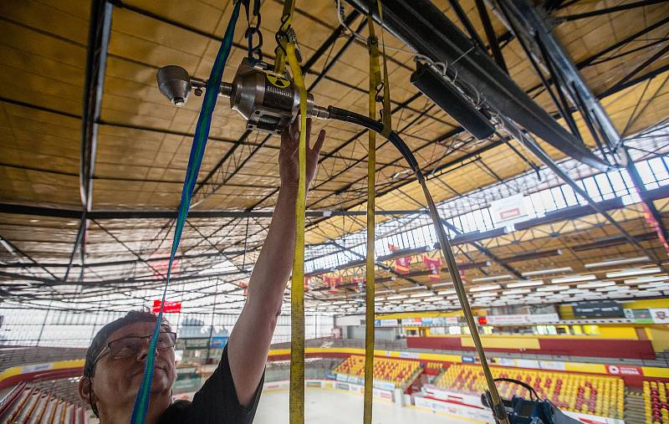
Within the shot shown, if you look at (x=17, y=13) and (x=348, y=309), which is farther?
(x=348, y=309)

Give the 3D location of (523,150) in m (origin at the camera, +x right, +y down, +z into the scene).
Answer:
(7.31, -2.36, 11.38)

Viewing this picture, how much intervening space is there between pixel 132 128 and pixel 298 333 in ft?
26.3

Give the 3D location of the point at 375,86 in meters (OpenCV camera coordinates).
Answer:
(0.23, -0.71, 1.67)

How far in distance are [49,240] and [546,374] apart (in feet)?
93.2

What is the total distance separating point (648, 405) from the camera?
15.0 metres

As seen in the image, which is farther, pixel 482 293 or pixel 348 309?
pixel 348 309

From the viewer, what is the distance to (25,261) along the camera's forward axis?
14766 millimetres

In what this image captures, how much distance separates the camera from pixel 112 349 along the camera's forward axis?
1.60 m

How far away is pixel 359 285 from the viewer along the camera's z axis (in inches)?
1104

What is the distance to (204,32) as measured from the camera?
5.21 metres

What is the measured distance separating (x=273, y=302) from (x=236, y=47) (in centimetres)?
576

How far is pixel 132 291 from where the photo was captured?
26.6 metres

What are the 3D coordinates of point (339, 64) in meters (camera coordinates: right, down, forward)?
(0.12, -3.17, 6.35)

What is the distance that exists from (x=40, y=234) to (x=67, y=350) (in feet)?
73.2

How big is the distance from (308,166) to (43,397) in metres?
21.7

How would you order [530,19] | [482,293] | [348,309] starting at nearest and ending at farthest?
[530,19], [482,293], [348,309]

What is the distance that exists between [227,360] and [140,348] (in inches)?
26.7

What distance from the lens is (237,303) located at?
1399 inches

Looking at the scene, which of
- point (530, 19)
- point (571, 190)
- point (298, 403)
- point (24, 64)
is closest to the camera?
point (298, 403)

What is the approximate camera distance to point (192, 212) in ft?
38.5

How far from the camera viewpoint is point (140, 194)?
10.0 meters

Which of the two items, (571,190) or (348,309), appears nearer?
(571,190)
